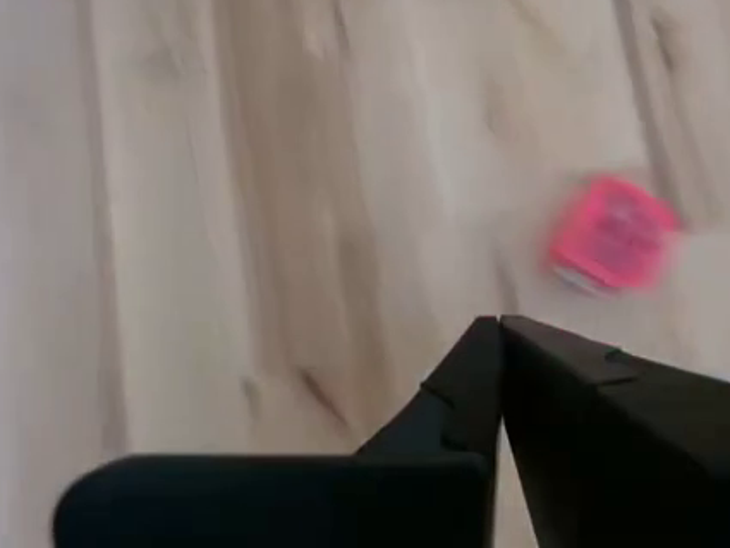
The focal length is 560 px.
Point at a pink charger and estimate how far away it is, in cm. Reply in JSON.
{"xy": [608, 246], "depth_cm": 22.7}
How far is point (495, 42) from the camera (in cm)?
24.2
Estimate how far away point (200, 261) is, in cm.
21.3
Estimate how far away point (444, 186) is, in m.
0.228
